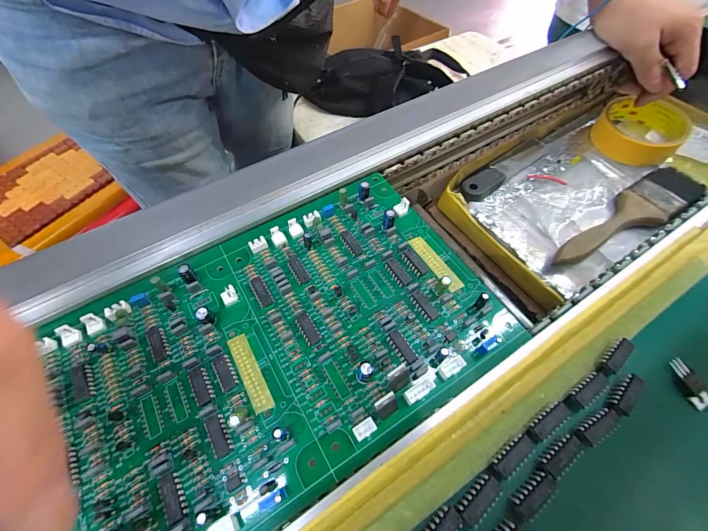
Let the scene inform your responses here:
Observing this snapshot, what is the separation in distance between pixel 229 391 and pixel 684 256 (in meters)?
0.27

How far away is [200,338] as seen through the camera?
0.572 feet

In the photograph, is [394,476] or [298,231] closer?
[394,476]

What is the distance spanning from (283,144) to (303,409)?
21.90 inches

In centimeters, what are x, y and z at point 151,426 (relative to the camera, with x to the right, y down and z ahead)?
(-9.7, 7.7, 15.3)

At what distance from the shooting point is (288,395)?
159mm

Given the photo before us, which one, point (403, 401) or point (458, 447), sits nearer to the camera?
point (458, 447)

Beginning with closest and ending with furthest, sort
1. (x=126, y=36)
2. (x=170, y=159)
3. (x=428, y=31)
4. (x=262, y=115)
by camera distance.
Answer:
(x=126, y=36)
(x=170, y=159)
(x=262, y=115)
(x=428, y=31)

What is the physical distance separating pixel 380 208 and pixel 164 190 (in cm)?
36.3

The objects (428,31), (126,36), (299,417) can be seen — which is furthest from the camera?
(428,31)

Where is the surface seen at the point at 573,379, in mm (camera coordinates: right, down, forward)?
(102, 53, 148)

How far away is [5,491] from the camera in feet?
0.27

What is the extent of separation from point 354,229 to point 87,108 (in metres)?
0.30

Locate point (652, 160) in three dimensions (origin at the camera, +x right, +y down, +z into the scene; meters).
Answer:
(0.328, -0.116, 0.350)

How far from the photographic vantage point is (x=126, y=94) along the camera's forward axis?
1.039ft

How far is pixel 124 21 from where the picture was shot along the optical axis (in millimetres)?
286

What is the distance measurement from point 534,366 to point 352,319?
0.09 meters

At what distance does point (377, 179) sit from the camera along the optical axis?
237 mm

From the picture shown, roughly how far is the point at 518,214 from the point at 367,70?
462 millimetres

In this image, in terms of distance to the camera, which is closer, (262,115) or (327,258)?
(327,258)

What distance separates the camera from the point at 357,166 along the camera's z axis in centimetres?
23.4

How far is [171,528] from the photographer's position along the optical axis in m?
0.13

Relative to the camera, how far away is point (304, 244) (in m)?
0.20
